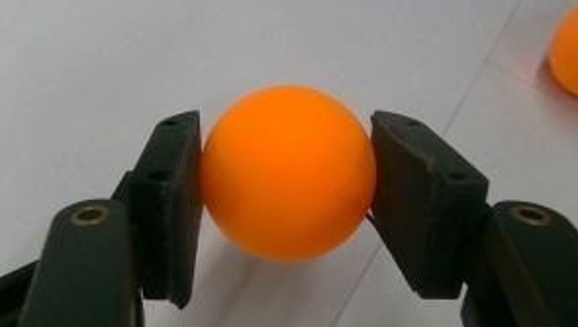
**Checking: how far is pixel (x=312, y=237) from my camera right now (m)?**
0.088m

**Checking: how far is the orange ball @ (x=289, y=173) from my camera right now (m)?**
0.083m

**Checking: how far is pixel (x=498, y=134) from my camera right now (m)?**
0.169m

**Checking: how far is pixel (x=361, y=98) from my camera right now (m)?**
0.168m

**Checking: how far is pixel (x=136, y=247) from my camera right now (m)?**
0.076m

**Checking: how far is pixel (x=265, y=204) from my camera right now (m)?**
0.085m

